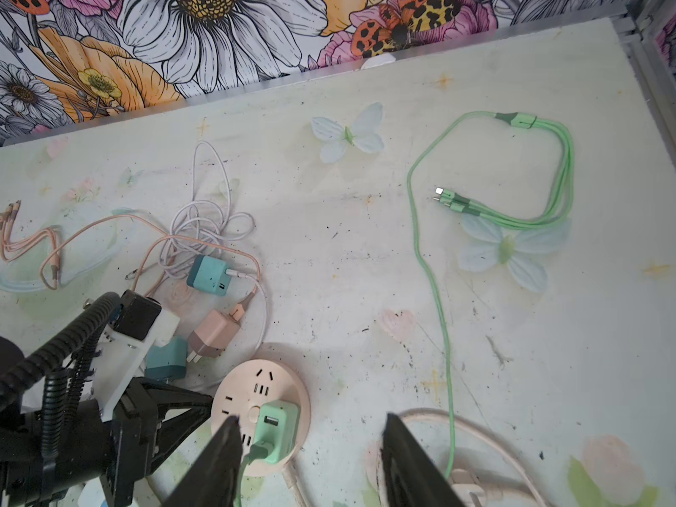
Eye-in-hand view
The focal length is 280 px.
Find the distance between the spot at <371, 86> and the spot at <208, 226>. Use a full sentence. The actual distance between the spot at <371, 86> and the spot at <208, 226> is close to 30.8 cm.
Please identify which of the spot at <371, 86> and the spot at <82, 129> is nearest the camera. Use a full sentence. Of the spot at <371, 86> and the spot at <82, 129>, the shallower in depth is the spot at <371, 86>.
Could you tell me how far apart the spot at <546, 99> and the spot at <29, 255> really are? Use a full sentence. The distance from the spot at <546, 99> to the spot at <29, 255> is 80.3 cm.
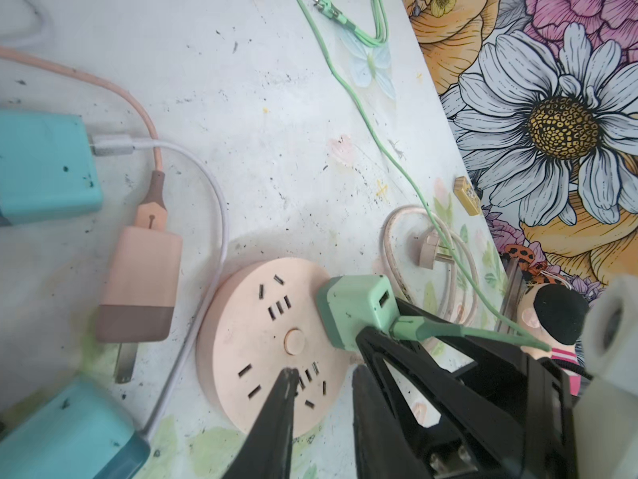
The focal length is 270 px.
Find the distance between the spot at <379, 77> and the spot at <637, 174>. Use a full sentence. The actual distance between the spot at <379, 77> and the spot at <637, 174> is close to 41.9 cm.
Please identify which of the spot at <379, 77> and the spot at <6, 205> is nearest the camera. Use a full sentence. Of the spot at <379, 77> and the spot at <6, 205>, the shallower in depth is the spot at <6, 205>.
Could you tell me how far apart the spot at <6, 205> and the spot at <327, 57> really are? Use a full sentence. The distance from the spot at <6, 205> to the spot at <327, 57> is 27.2 cm.
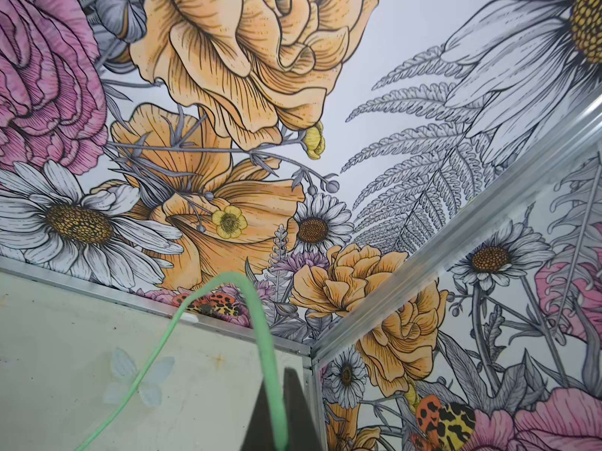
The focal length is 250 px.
Find the distance between the spot at <460, 272> and the spot at <436, 149>. Use a full sentence. The actual distance between the spot at <460, 272> and the spot at <436, 149> is close to 19.4 cm.
Could you tell me how far apart the spot at <89, 415> and the spot at <549, 102> really are? Use a full sentence. The distance from the spot at <89, 415> to the spot at <549, 102> is 74.3 cm.
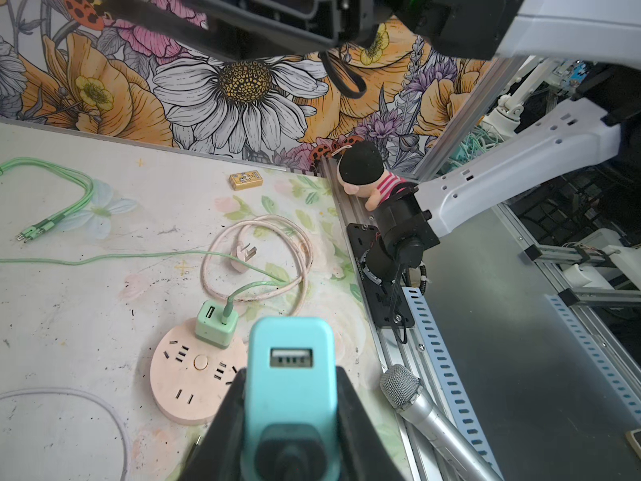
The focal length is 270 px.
Find the distance between the spot at <287, 259> and the spot at <217, 357>. Use a full sentence. The actual distance between the spot at <287, 259> and the spot at <217, 357> is close to 19.0 cm.
Could you tell me how far apart the spot at <125, 36> and the spot at <99, 183> really are? Use a full sentence. The distance from the spot at <125, 36> to the spot at <99, 183> is 24.2 cm.
